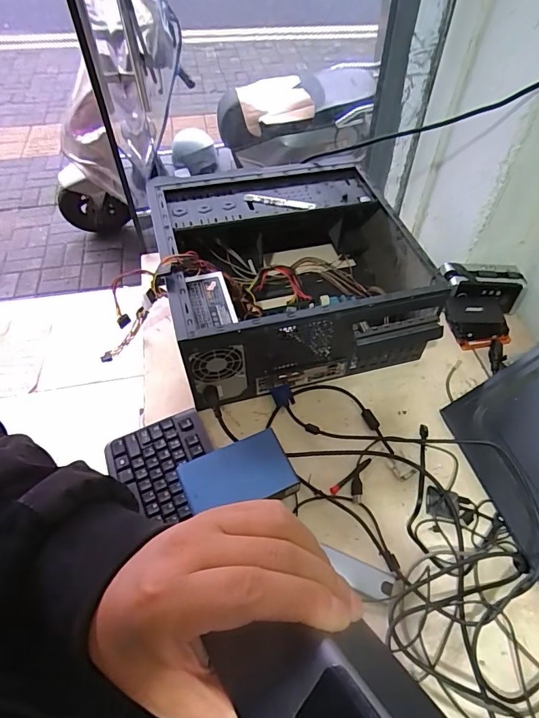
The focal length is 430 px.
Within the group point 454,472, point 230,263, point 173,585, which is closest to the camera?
point 173,585

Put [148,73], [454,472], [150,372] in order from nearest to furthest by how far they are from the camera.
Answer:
[454,472] < [150,372] < [148,73]

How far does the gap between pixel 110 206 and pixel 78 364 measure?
2.385 ft

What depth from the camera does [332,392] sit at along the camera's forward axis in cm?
71.8

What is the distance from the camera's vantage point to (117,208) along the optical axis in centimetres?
191.6

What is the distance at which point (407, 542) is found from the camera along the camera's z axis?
22.49 inches

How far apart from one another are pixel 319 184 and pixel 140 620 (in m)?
0.773

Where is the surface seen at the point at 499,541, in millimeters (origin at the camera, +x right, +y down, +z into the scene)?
(320, 252, 564)

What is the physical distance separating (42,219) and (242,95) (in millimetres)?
1110

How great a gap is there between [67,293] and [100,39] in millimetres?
926

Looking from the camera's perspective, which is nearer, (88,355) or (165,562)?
(165,562)

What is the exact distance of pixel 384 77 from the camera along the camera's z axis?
84.4 centimetres

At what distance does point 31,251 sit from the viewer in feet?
6.729

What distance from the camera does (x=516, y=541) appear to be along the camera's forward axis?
0.549 meters

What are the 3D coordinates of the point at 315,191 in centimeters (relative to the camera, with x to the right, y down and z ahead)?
(8.8, -30.6, 79.6)

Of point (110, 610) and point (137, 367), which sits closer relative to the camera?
point (110, 610)

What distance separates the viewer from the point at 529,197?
27.59 inches

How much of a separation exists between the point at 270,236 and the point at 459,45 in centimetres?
46.3

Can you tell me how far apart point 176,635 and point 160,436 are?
0.490 m

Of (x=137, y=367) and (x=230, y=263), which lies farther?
(x=137, y=367)

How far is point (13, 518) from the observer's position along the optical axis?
23.3 cm

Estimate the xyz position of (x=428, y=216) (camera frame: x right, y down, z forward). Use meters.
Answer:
(0.337, -0.298, 0.891)

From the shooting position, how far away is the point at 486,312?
2.458ft
